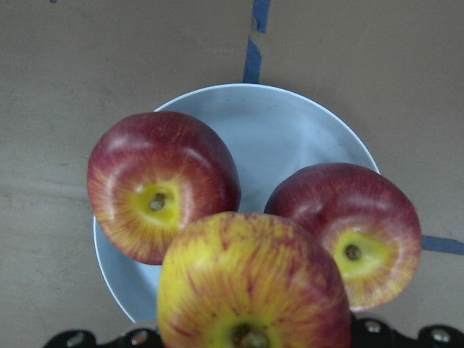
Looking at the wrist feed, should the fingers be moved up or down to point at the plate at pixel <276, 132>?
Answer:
Up in the wrist-cam view.
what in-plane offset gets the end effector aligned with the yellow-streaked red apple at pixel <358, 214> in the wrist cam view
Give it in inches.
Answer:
1.8 inches to the right and 1.6 inches up in the end effector's frame.
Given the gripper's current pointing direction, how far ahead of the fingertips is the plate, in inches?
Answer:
2.1 inches forward.
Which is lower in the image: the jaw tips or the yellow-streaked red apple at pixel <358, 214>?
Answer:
The jaw tips are lower in the image.
